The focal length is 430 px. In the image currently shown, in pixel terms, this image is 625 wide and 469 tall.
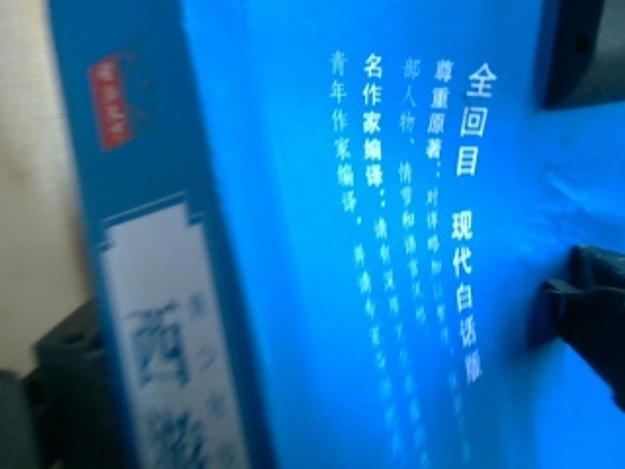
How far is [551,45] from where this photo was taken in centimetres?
7.5

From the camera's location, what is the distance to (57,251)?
0.098m

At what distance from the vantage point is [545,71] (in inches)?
3.03

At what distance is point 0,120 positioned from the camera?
0.324 ft

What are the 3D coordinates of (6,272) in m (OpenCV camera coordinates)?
(-0.062, 0.008, 0.090)

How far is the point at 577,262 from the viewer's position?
84 millimetres

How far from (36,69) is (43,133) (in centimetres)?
1.8

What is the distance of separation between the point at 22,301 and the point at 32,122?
0.043m

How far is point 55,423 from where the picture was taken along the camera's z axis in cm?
6.1

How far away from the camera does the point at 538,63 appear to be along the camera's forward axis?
7.6 centimetres

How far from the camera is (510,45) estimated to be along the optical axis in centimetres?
7.3

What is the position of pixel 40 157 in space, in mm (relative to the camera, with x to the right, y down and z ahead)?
(-63, -18, 102)

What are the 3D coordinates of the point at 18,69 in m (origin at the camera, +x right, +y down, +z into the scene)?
(-0.070, -0.039, 0.105)

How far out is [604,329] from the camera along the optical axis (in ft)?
0.237
